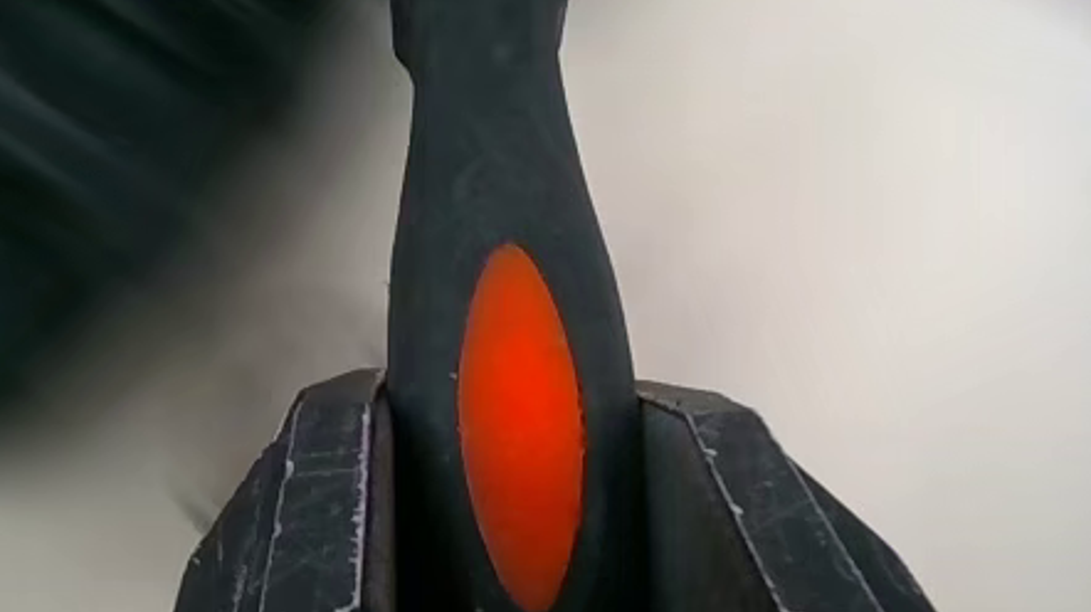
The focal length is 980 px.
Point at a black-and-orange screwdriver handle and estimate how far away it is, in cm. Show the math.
Position in the image: (512, 381)
Opposite edges: (391, 295), (615, 285)
Apparent size = √((615 - 391)² + (295 - 285)²) = 224 px
Actual size ≈ 2.1 cm
Depth = focal length × actual size / apparent size = 980 × 2.1 / 224 = 9.2 cm
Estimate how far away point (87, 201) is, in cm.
17.3
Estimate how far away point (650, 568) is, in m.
0.085
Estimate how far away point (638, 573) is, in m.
0.086
